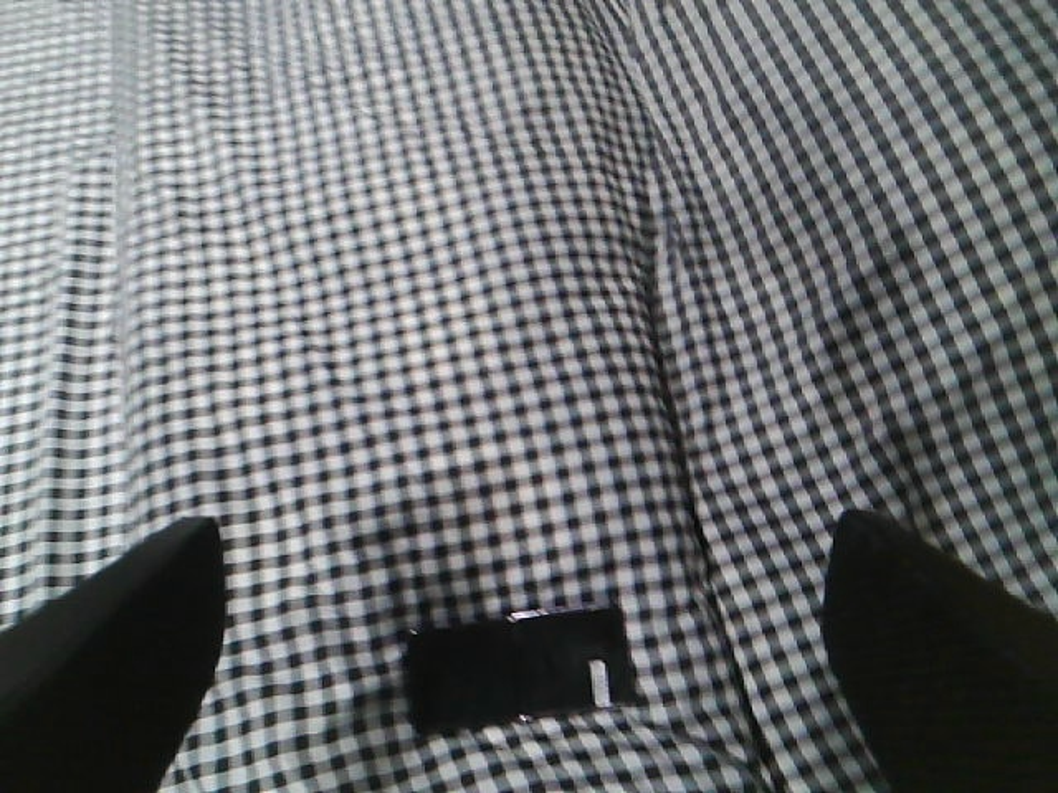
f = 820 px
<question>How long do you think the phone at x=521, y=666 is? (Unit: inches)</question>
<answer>About 6.3 inches</answer>
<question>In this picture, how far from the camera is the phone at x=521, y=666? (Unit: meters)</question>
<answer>About 0.579 meters</answer>
